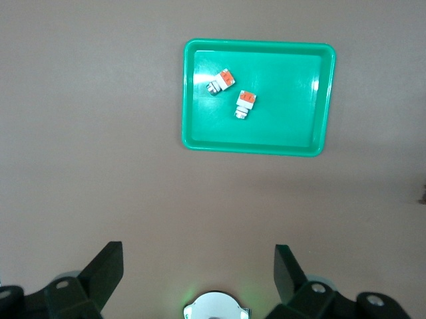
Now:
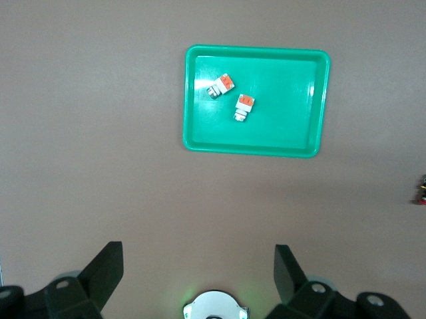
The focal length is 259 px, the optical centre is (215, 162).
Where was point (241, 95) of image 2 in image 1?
[242, 91]
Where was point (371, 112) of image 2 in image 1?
[378, 109]
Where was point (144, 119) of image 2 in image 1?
[142, 117]
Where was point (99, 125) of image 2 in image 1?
[95, 124]
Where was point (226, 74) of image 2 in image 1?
[226, 70]
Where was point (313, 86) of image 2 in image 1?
[318, 81]
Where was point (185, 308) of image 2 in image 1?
[185, 309]
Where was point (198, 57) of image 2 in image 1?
[197, 52]
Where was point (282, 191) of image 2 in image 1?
[285, 191]
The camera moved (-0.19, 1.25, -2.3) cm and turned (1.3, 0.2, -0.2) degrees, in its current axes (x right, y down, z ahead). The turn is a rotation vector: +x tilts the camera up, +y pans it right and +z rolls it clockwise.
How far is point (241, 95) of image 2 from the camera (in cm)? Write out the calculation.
In image 1: (242, 91)
Lens distortion: small
Without the rotation = (242, 91) rotated by (-1.3, -0.2, 0.2) degrees = (241, 97)
Parallax in y = 97 - 95 = 2 px, too small to triangulate
Estimated depth ≈ 61.5 cm
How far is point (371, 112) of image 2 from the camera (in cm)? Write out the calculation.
In image 1: (378, 109)
Lens distortion: small
Without the rotation = (378, 109) rotated by (-1.3, -0.2, 0.2) degrees = (376, 116)
Parallax in x = 376 - 371 = 5 px, too small to triangulate
Estimated depth ≈ 63.3 cm
